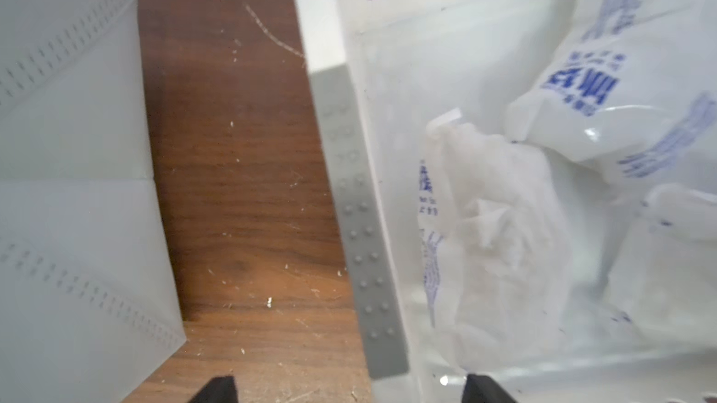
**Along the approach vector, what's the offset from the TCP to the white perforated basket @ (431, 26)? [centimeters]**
The white perforated basket @ (431, 26) lies ahead of the gripper tips, along the gripper axis, by 13.2 cm.

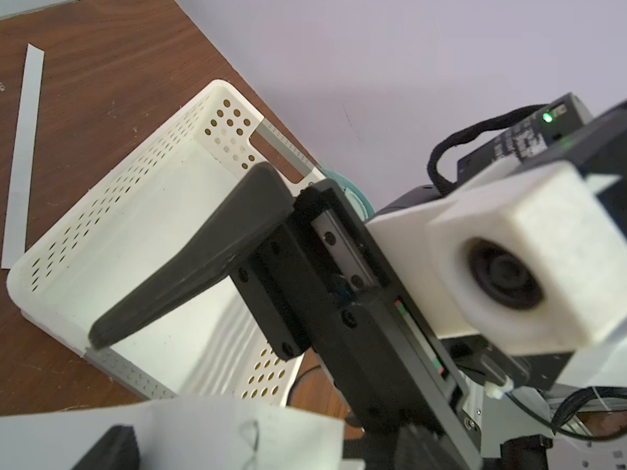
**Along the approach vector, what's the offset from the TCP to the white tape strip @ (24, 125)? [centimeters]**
The white tape strip @ (24, 125) lies ahead of the gripper tips, along the gripper axis, by 28.0 cm.

